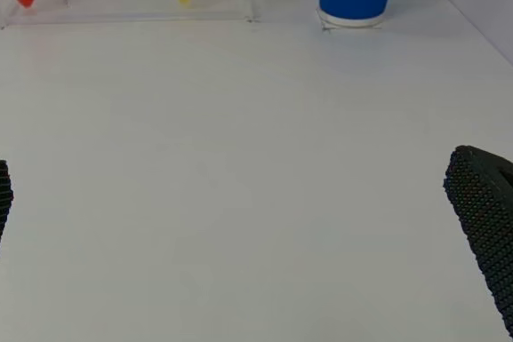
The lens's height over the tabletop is 0.215 m.
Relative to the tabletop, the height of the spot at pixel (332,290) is 0.000 m.
